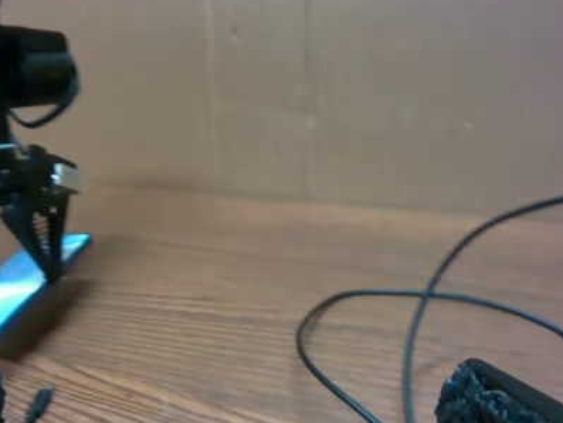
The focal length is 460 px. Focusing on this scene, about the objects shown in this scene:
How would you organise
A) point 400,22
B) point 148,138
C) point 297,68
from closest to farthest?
1. point 400,22
2. point 297,68
3. point 148,138

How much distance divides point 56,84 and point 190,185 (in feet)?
1.072

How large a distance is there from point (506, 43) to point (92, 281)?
0.517m

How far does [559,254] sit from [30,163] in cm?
52.3

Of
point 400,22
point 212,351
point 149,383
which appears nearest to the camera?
point 149,383

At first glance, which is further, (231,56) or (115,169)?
(115,169)

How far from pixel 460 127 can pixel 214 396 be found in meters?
0.423

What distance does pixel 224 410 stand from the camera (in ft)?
1.047

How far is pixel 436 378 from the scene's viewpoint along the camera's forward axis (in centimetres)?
34.8

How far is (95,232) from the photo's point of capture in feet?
1.925

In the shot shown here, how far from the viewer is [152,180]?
726mm

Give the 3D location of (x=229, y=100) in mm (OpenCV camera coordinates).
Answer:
(-74, -155, 638)

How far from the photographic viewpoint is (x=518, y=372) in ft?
1.158

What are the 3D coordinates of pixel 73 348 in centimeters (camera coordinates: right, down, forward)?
(-18.0, 11.8, 37.9)

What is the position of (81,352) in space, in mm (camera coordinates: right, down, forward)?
(-170, 120, 375)

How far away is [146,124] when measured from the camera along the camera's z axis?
2.264 feet

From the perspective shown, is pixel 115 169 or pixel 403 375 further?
pixel 115 169

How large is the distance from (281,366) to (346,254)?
0.607ft

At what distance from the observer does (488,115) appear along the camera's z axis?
0.557 meters

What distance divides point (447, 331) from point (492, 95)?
11.59 inches

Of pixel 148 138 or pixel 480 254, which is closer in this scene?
pixel 480 254

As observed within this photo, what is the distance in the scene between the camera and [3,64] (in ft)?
1.184

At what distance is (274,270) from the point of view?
488 mm
